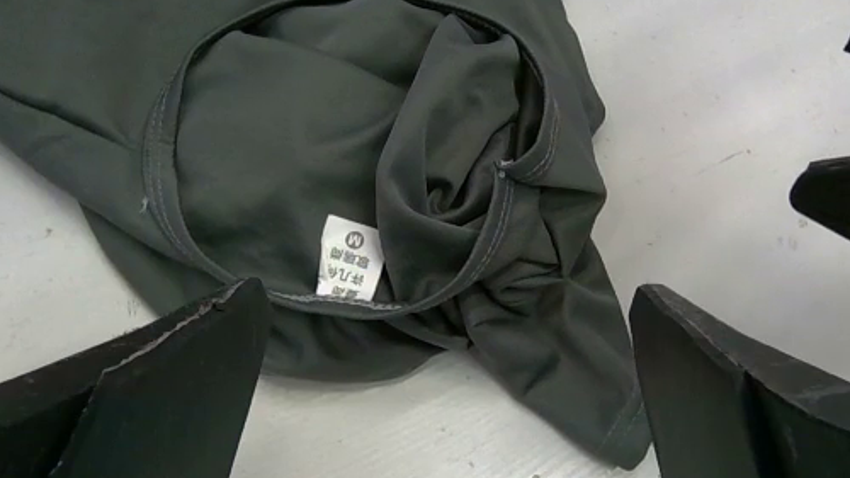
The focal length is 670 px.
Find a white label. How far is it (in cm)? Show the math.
Pixel: (352, 259)
Edges: (346, 298), (356, 222)
Apparent size = √((356 - 346)² + (298 - 222)²) = 77 px
Physical size ≈ 2.9 cm
Depth = focal length × physical size / apparent size = 670 × 2.9 / 77 = 25.2 cm
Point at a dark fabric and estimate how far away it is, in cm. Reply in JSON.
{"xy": [238, 28], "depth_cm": 28.0}
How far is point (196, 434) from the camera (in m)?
0.115
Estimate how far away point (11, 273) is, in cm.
25.2
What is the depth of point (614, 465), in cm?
28.7
